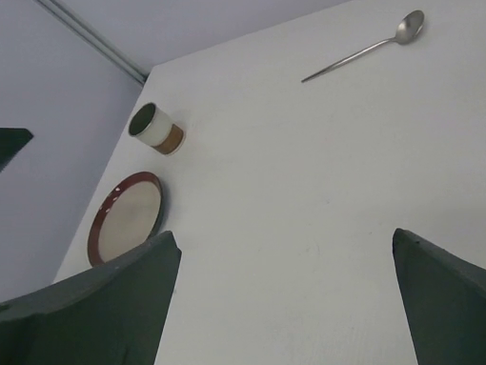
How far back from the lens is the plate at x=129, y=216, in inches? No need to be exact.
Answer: That's 28 inches.
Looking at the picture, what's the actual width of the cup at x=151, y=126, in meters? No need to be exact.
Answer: Close to 0.07 meters.
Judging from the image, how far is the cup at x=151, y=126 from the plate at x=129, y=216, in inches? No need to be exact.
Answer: They're about 7 inches apart.
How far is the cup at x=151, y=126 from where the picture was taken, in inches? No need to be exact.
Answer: It's about 27 inches away.
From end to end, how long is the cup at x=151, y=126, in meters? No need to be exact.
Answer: 0.10 meters.
